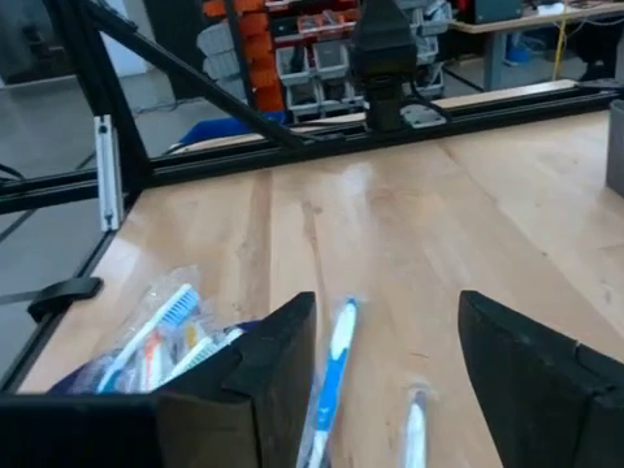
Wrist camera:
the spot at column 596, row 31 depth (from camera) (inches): 95
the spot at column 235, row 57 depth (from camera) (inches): 97
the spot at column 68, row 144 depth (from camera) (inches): 145
